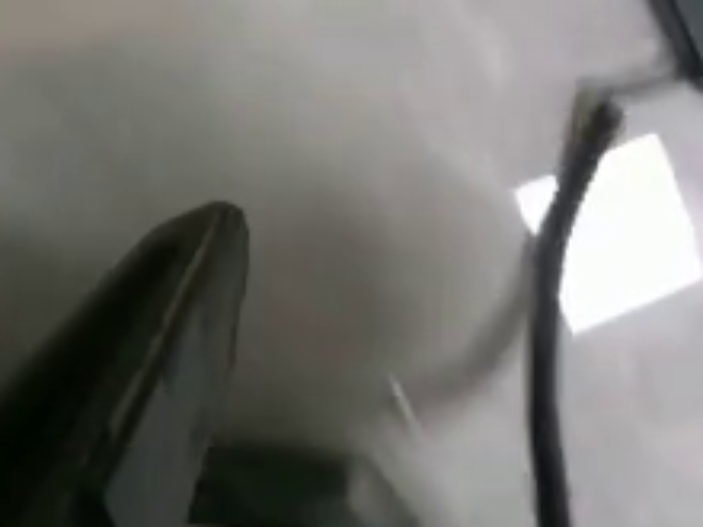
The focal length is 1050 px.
As far as I can tell, pixel (x=375, y=305) is 71.7 cm from the camera.
The distance from the camera to pixel (x=592, y=416) is 73.1 cm.
Pixel (x=554, y=295) sits 70.4 cm from the camera.
Pixel (x=301, y=87) appears at a camera distance of 68.3 cm.
The distance from the camera to pixel (x=605, y=356) is 71.7 cm.
